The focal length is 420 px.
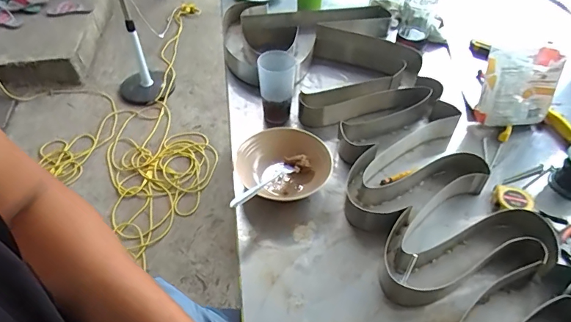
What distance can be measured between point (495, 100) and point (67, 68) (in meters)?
1.993

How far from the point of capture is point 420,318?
1.939ft

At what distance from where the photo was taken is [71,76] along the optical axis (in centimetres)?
208.8

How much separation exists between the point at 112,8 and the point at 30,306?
256.6 cm

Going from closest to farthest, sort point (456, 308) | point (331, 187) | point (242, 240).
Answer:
1. point (456, 308)
2. point (242, 240)
3. point (331, 187)

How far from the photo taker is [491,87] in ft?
2.679

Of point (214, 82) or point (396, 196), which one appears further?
point (214, 82)

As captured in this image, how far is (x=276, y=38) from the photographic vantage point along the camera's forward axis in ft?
3.402

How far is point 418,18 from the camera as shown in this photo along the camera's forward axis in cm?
109.8

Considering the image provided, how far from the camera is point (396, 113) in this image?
33.98 inches

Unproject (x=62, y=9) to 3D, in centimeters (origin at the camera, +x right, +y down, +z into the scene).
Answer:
(-124.8, -84.6, 233.4)

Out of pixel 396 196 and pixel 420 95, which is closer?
pixel 396 196

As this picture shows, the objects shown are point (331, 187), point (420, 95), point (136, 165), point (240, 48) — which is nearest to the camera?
point (331, 187)

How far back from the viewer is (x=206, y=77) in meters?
2.202

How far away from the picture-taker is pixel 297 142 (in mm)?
775

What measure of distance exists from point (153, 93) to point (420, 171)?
66.69 inches

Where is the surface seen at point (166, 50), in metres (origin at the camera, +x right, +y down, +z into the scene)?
(-0.689, -0.638, 2.416)

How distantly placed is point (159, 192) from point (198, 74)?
80.6cm

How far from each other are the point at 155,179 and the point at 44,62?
0.932 metres

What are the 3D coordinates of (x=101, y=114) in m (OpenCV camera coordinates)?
(-0.891, -0.226, 2.024)

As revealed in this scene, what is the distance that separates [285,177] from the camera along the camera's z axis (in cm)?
75.9

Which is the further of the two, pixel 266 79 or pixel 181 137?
pixel 181 137

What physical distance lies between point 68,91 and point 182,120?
23.35 inches
